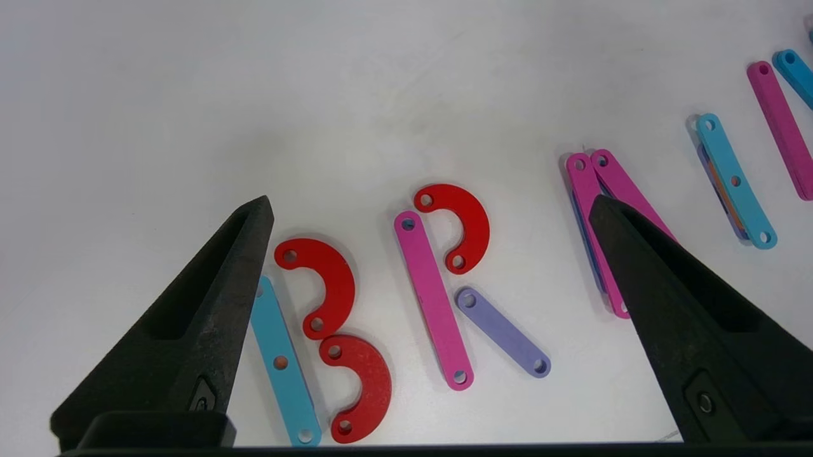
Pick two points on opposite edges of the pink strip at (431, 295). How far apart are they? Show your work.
Actual size ~ 13.1 cm
Opposite edges: (403, 212), (463, 389)
Apparent size = sqrt((463 - 403)**2 + (389 - 212)**2) = 187 px
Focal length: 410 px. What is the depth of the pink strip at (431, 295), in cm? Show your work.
Distance from the camera = focal length * actual size / apparent size = 410 * 13.1 / 187 = 28.7 cm
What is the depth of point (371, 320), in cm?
29.1
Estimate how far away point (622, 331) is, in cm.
31.5
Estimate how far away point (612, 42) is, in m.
0.342
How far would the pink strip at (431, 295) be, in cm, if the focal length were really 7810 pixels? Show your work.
Distance from the camera = focal length * actual size / apparent size = 7810 * 13.1 / 187 = 547.1 cm
